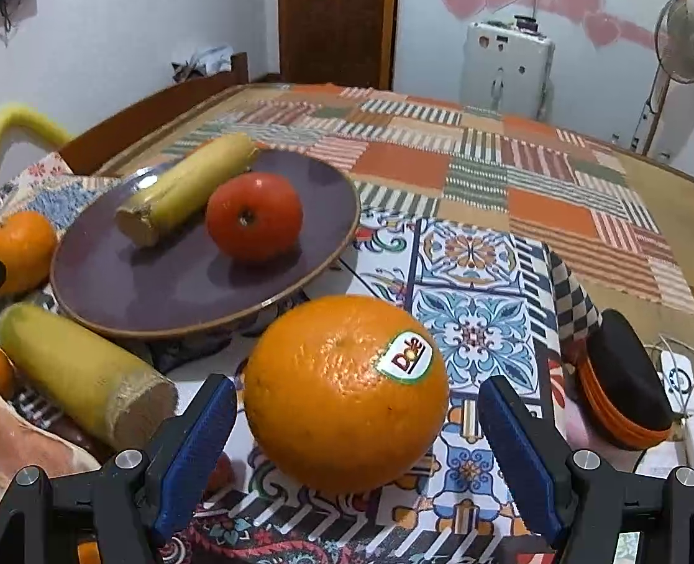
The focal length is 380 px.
Subtracting the depth of point 441,525 from that of point 66,187 gives 7.8 in.
The nearer to the camera, of point 547,332 and point 299,474, is point 299,474.
Seen from the camera, of point 259,66 and point 278,350 the further one is point 259,66.
The distance between the camera and point 350,249 comes out to 9.0 in.
The 3D distance between point 441,525 and point 350,249 comes to 6.3 in.
